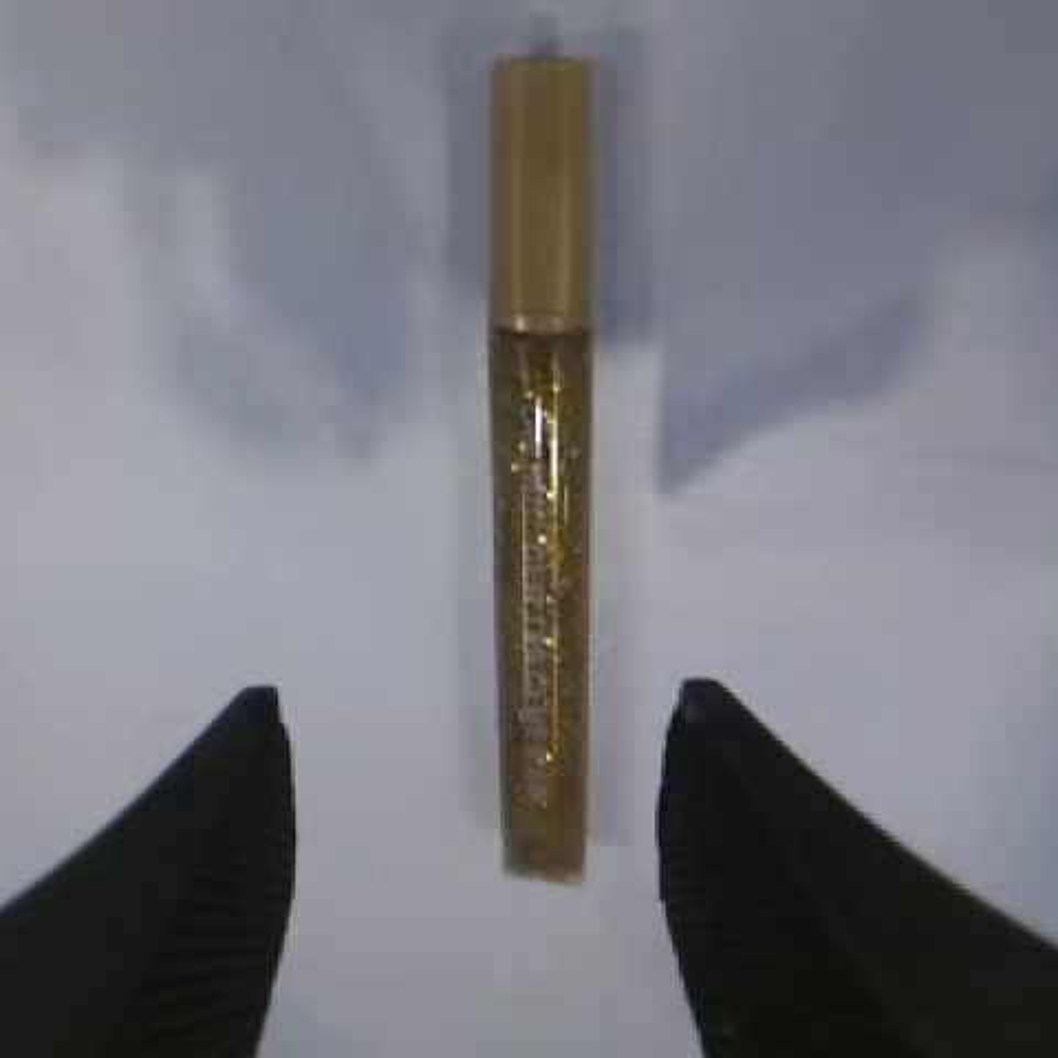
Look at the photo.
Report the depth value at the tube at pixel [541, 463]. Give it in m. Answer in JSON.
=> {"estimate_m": 0.149}
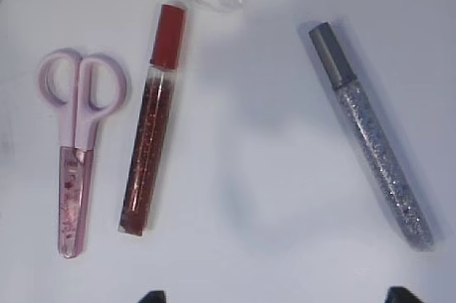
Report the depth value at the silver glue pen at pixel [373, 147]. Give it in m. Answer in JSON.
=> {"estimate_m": 0.253}
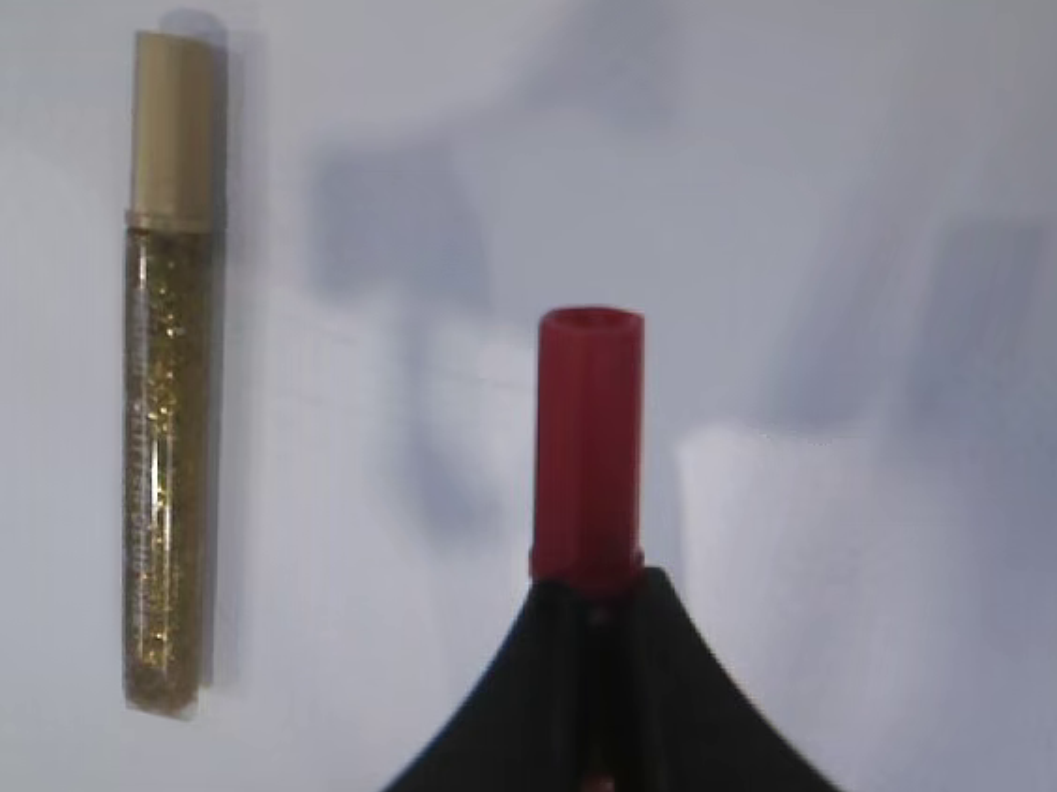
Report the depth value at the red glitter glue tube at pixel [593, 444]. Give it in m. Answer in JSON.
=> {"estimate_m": 0.099}
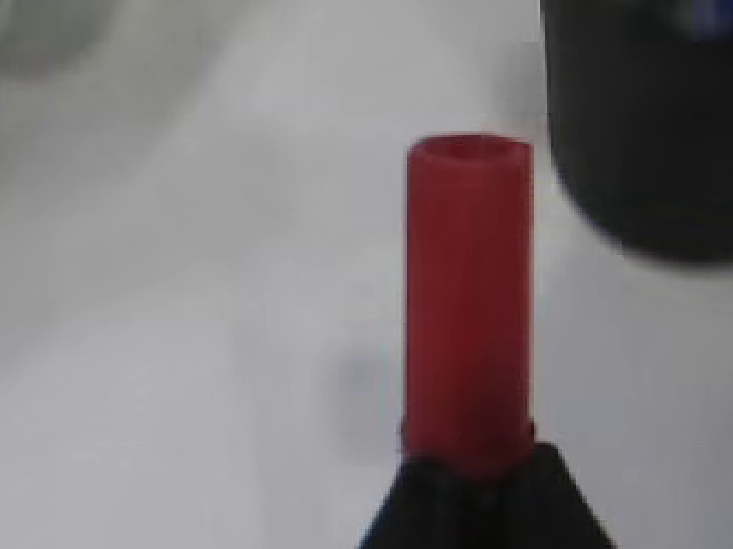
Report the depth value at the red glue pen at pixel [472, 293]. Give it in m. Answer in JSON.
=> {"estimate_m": 0.098}
